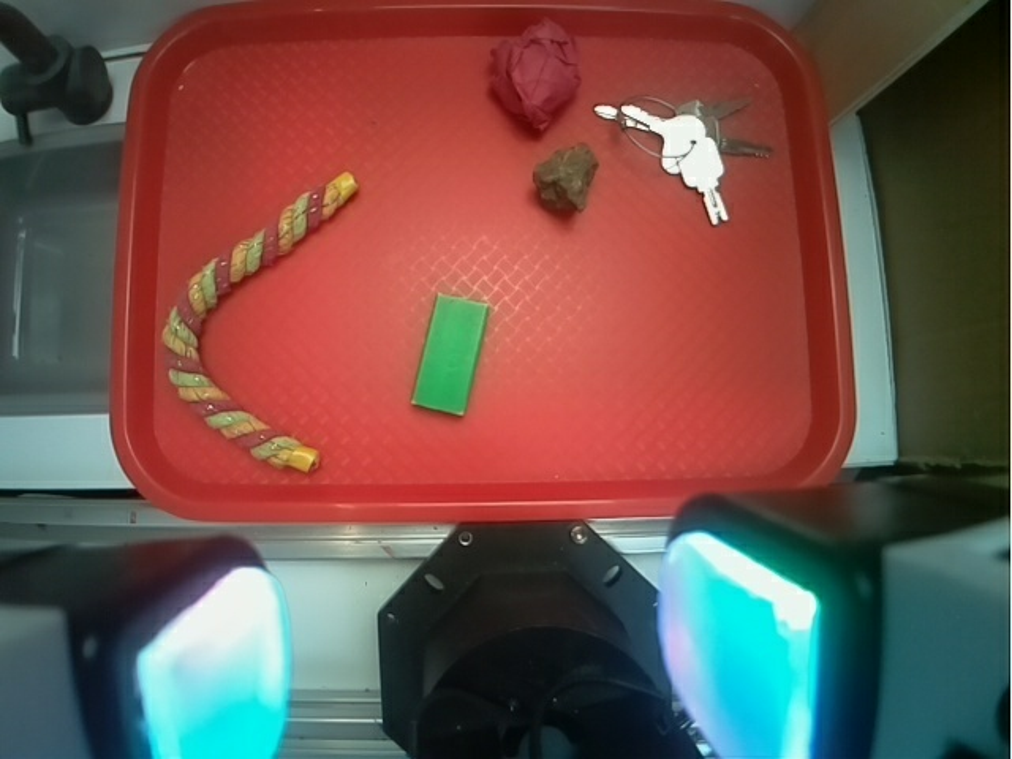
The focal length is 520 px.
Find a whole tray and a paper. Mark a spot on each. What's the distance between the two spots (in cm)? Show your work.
Whole tray: at (824, 317), depth ~ 28.7 cm
Paper: at (533, 71), depth ~ 26.9 cm
Offset in the image plane ~ 21.0 cm
Depth offset = 28.7 - 26.9 = 1.8 cm
Distance = sqrt(offset in the image plane**2 + depth offset**2) = sqrt(21.0**2 + 1.8**2) = 21.1 cm
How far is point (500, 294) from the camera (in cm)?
29.2
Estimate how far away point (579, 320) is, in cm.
29.3
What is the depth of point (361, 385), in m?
0.29
